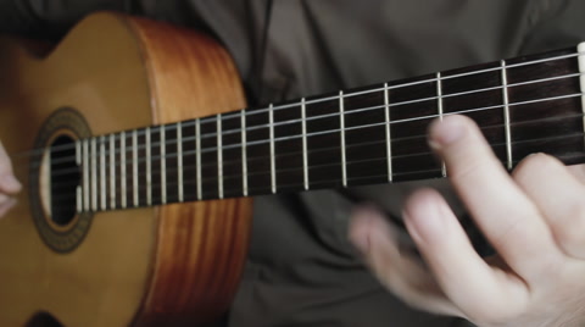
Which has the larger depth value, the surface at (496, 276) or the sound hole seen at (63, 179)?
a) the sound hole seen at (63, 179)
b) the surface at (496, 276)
a
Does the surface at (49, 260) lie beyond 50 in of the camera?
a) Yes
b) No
b
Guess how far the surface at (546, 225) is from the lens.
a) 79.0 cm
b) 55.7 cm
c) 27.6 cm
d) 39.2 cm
d
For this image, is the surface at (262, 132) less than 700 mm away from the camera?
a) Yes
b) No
a
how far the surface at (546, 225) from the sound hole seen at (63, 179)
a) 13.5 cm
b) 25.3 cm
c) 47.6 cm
c
